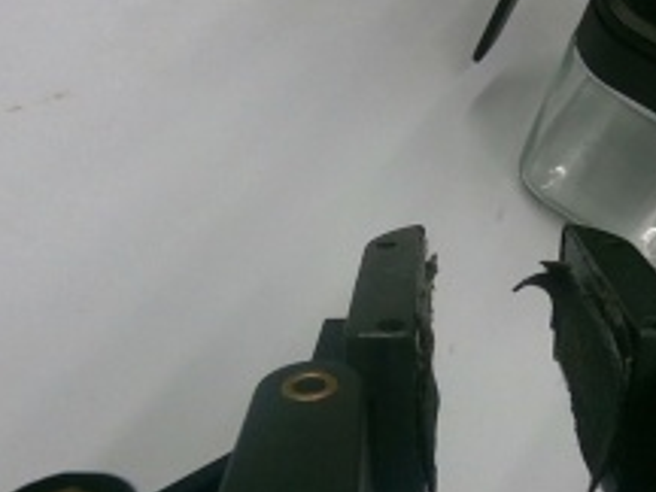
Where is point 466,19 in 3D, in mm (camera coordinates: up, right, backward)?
(92, 57, -270)

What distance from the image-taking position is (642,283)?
0.259 ft

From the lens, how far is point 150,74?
0.812ft

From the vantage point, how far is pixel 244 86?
0.812ft

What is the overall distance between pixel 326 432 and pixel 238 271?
149mm

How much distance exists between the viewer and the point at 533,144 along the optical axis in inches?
8.70

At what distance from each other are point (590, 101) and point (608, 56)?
0.023 m

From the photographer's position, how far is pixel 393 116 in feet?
0.804

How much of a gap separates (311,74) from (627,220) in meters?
0.125

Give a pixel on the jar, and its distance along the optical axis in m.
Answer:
[651,156], 0.189 m

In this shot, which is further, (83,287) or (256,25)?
(256,25)

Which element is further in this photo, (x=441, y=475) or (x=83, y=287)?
(x=83, y=287)

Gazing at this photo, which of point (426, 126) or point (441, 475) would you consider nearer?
point (441, 475)

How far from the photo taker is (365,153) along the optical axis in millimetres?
237

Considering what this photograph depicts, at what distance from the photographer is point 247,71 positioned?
250 mm

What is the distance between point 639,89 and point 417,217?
87 mm

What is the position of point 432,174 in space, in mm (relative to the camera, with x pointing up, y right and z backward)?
(25, 38, -235)

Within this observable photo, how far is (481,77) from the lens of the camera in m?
0.256
